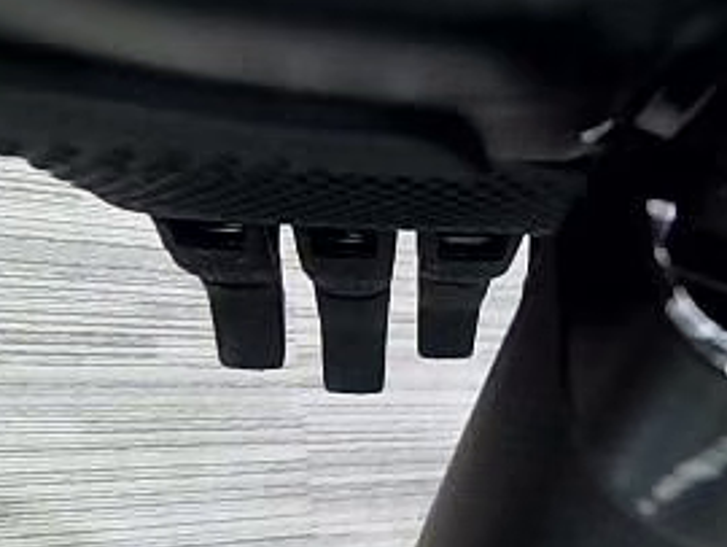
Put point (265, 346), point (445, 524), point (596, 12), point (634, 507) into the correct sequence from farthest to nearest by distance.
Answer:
1. point (265, 346)
2. point (445, 524)
3. point (634, 507)
4. point (596, 12)

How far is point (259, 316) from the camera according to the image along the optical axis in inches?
6.10

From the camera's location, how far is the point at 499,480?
95 millimetres

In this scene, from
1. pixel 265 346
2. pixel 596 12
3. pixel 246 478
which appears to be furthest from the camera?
pixel 246 478

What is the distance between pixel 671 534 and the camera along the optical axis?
0.078 meters

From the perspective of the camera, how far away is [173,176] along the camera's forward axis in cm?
8.2

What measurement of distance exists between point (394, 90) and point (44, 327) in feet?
2.124

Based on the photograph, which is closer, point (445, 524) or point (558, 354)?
point (558, 354)

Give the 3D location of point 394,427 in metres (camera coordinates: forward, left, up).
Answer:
(0.722, -0.028, -0.138)

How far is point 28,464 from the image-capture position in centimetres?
61.6

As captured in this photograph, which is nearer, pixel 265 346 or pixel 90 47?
pixel 90 47

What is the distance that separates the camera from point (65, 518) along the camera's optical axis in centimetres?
61.0

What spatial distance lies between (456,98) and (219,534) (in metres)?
0.628

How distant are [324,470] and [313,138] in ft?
2.108

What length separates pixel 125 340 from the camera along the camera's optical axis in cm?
67.6

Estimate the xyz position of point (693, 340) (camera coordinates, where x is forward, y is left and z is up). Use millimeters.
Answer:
(77, -33, -7)

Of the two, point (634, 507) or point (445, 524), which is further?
point (445, 524)

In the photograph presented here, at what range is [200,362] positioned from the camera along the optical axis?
2.260 ft

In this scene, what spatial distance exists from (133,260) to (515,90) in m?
0.672

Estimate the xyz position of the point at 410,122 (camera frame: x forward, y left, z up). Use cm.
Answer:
(6.7, -0.4, 1.2)

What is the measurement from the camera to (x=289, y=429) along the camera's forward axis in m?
0.690
